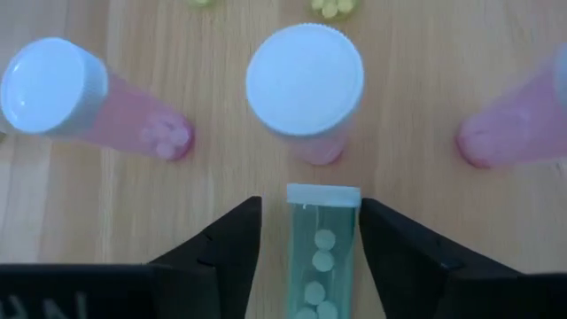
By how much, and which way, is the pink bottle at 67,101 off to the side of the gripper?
0.07 m left or so.

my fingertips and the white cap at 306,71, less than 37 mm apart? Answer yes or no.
no

